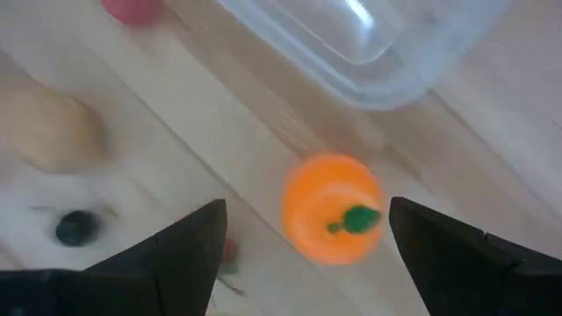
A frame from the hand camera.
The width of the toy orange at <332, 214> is 1.8 inches.
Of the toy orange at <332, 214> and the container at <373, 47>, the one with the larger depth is the container.
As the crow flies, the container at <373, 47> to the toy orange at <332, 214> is 3.7 inches.
